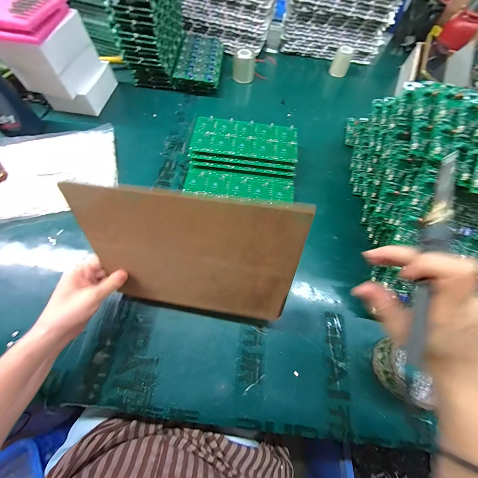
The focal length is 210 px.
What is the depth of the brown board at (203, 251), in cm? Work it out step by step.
Endpoints: (58, 188), (315, 214)
True size ≈ 32.0 cm
Size in pixels = √((315 - 58)² + (214 - 188)²) = 258 px
Depth = focal length × true size / size in pixels = 210 × 32.0 / 258 = 26.0 cm
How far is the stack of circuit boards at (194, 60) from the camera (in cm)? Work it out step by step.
Endpoints: (203, 35), (193, 92)
True size ≈ 16.9 cm
Size in pixels = √((203 - 193)² + (92 - 35)²) = 58 px
Depth = focal length × true size / size in pixels = 210 × 16.9 / 58 = 61.2 cm
